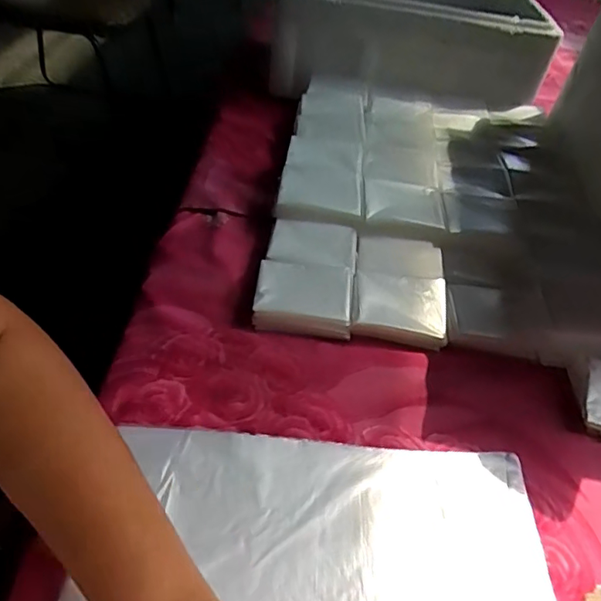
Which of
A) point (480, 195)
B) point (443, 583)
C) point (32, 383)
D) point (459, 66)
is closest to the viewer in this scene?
point (32, 383)

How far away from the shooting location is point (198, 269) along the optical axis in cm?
51.2

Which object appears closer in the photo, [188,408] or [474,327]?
[188,408]

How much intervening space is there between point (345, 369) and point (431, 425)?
0.083m

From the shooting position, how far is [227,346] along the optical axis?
44.0 cm

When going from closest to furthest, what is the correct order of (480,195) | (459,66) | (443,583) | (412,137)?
1. (443,583)
2. (480,195)
3. (412,137)
4. (459,66)

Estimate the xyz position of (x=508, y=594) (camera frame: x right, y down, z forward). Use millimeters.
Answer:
(138, 194, 335)

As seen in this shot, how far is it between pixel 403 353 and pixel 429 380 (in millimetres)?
33

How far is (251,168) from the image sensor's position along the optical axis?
635 mm

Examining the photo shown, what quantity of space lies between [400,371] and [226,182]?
12.75 inches

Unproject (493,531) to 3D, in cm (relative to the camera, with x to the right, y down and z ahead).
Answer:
(13.8, 16.5, 36.4)

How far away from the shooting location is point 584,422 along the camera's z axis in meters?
0.421

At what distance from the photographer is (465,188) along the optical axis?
1.871ft

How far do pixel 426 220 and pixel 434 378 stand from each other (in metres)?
0.178

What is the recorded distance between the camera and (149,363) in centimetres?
42.9

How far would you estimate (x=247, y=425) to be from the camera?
400 mm

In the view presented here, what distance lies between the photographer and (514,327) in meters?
0.478

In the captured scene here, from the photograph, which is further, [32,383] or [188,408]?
[188,408]

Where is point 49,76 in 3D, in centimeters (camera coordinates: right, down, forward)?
(-109.0, -97.2, 220.7)

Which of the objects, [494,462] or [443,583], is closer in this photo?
[443,583]

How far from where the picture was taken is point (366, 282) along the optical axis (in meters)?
0.483

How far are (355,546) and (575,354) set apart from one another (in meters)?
0.268

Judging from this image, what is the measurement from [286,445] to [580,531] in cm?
22.3
